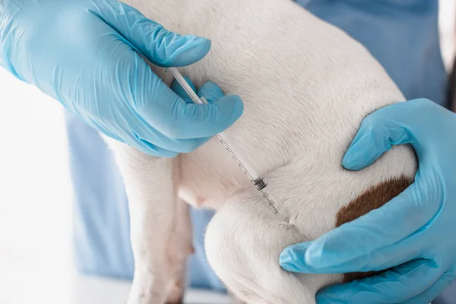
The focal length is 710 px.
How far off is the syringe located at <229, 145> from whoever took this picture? about 414 mm
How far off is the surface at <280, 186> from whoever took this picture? about 405 mm
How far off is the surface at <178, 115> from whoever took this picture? about 383 mm
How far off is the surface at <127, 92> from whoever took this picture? about 383 mm
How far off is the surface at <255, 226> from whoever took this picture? about 391 mm
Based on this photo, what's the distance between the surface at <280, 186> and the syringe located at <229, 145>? about 39 mm
